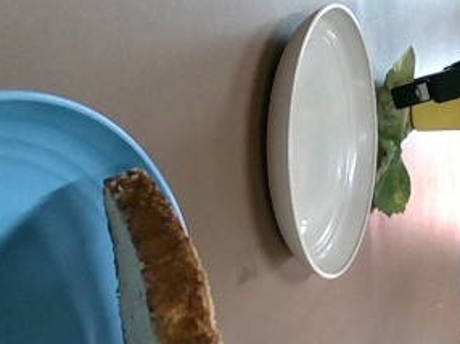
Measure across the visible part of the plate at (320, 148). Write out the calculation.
Physical size ~ 19.5 cm
Edge pixels: (322, 8), (322, 275)
Size in pixels = 275 - 8 = 267 px
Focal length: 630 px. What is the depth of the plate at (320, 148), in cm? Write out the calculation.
Distance = focal length * physical size / size in pixels = 630 * 19.5 / 267 = 46.0 cm
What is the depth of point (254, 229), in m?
0.406
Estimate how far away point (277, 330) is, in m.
0.452
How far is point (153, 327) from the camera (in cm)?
13.5
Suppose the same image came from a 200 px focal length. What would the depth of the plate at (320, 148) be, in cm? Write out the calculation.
Distance = focal length * physical size / size in pixels = 200 * 19.5 / 267 = 14.6 cm
